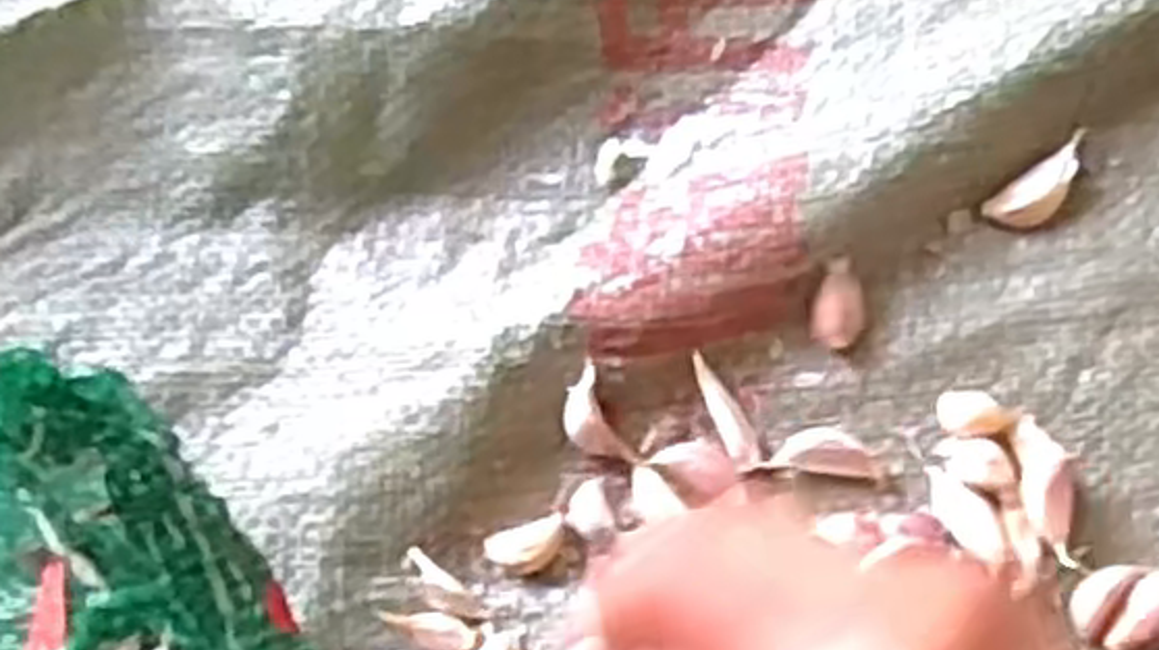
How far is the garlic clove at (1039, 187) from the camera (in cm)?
37.0
